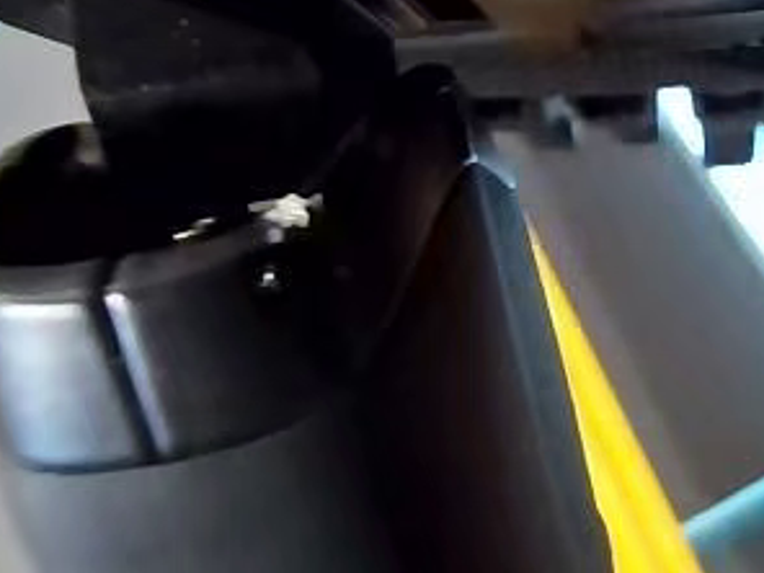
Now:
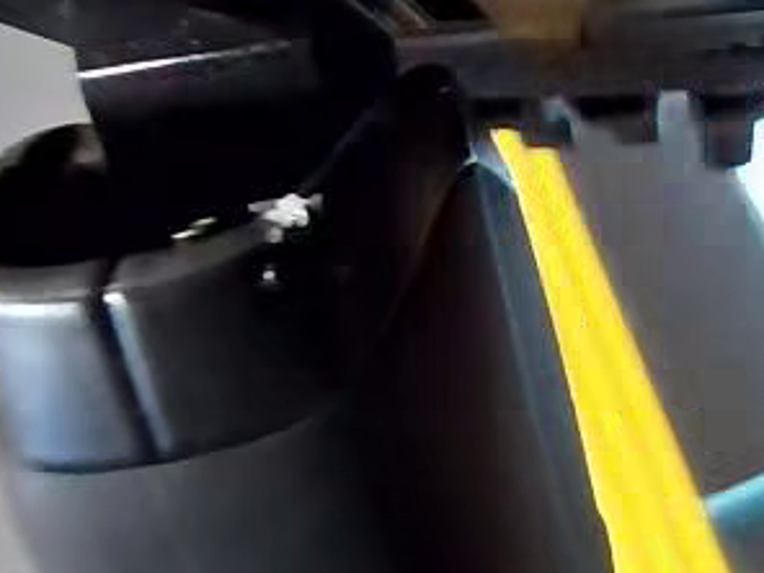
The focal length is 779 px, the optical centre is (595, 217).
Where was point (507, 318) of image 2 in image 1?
on the gripper
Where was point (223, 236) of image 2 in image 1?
on the gripper
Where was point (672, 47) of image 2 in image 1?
on the gripper
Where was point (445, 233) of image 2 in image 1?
on the gripper
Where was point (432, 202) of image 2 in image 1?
on the gripper
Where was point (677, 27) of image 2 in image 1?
on the gripper
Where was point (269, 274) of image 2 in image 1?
on the gripper
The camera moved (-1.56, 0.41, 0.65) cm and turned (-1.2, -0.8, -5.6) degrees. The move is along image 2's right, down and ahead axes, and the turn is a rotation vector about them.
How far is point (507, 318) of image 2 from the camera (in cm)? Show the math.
Match in image 1: it moves with the camera, so can't triangulate
Estimated depth ≈ 6.9 cm
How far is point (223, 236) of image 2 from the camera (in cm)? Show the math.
Match in image 1: it moves with the camera, so can't triangulate
Estimated depth ≈ 4.9 cm
